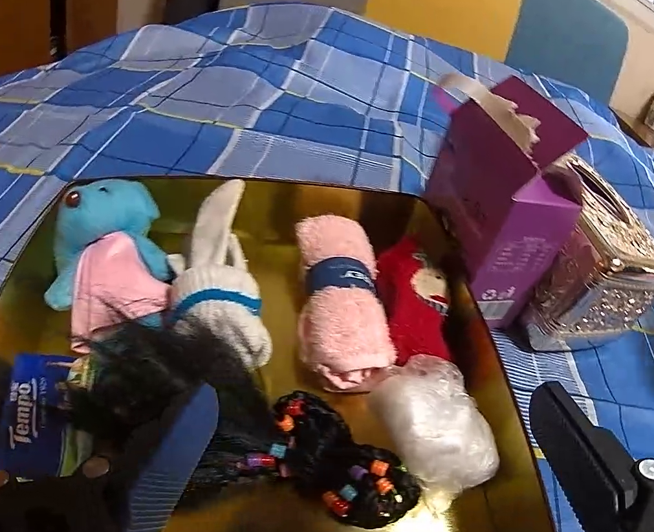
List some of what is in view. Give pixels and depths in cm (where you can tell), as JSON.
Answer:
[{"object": "rolled pink towel", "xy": [344, 308], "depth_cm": 21.8}, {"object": "purple carton", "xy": [496, 204], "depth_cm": 20.9}, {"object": "Tempo tissue pack", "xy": [30, 419]}, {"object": "black mesh puff", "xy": [142, 373]}, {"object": "blue plush toy", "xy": [107, 243], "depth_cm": 21.4}, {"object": "glittery box", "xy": [596, 263], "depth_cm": 21.1}]

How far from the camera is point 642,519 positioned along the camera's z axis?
0.044 m

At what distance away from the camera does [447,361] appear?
20.4 centimetres

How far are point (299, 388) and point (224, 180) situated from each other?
15.1 centimetres

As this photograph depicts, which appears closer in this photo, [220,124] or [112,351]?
[112,351]

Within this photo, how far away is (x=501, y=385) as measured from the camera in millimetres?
186

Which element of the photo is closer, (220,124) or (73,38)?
(220,124)

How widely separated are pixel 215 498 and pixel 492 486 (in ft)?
0.471

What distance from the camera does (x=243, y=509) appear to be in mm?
167

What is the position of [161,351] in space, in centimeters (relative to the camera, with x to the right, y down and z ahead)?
(-7.8, 3.9, 17.3)

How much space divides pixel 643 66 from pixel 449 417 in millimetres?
1627

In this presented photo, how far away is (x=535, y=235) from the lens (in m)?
0.212

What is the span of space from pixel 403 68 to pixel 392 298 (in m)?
0.538

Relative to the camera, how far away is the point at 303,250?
262 millimetres

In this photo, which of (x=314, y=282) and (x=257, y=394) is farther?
(x=314, y=282)

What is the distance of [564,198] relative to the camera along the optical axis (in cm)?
20.4

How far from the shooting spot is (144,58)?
1.918ft

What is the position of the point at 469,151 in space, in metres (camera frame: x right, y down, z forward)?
(0.091, -0.075, 0.239)
